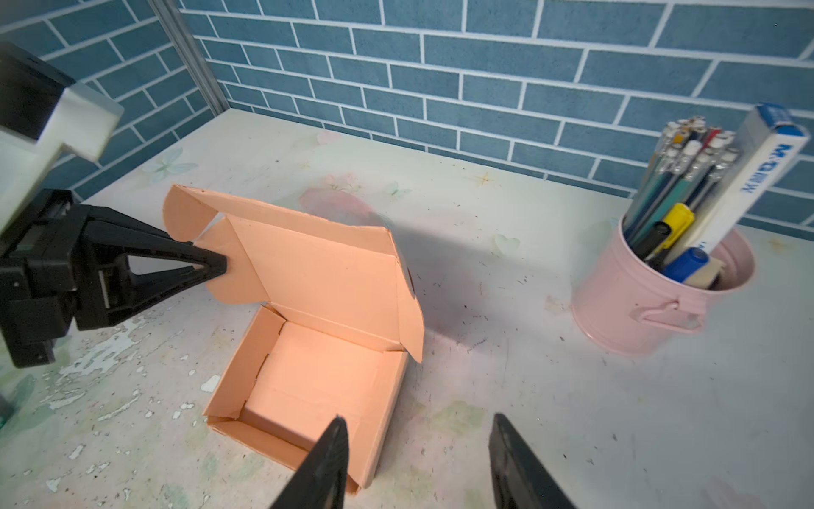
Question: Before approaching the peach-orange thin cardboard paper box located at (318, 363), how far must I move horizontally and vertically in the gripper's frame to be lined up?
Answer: Left 3.9 in and down 5.4 in

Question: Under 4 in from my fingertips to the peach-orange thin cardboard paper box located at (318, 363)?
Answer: No

